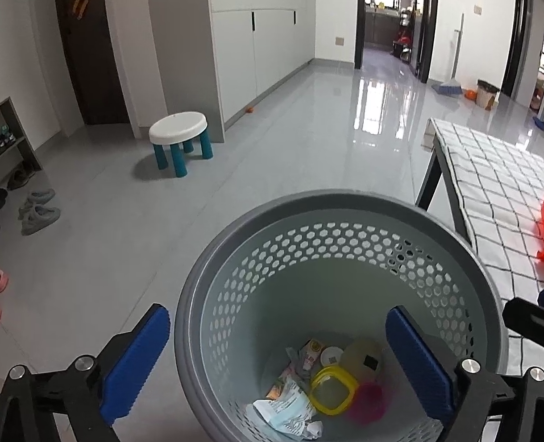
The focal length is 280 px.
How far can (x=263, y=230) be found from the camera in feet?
0.85

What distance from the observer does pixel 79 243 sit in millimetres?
875

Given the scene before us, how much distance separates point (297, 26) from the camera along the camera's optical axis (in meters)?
1.90

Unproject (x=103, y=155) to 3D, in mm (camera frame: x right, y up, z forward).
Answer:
(-998, 393, 1367)

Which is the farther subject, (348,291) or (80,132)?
(80,132)

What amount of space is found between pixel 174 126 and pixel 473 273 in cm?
113.6

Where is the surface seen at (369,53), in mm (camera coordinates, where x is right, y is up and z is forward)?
(1536, 2692, 3580)

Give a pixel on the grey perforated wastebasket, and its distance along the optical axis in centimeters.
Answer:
(341,245), 30.5 centimeters

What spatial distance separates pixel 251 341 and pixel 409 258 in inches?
8.17

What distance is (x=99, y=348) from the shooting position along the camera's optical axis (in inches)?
23.14

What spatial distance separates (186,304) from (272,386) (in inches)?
10.28

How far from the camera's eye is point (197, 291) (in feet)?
0.64

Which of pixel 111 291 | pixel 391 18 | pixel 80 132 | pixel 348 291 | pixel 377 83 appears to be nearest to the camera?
pixel 348 291

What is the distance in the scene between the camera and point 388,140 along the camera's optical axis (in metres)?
1.37

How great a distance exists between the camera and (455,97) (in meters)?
2.17

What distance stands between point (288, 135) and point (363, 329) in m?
1.17

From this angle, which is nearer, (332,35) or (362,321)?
(362,321)

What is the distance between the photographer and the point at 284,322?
0.36 meters
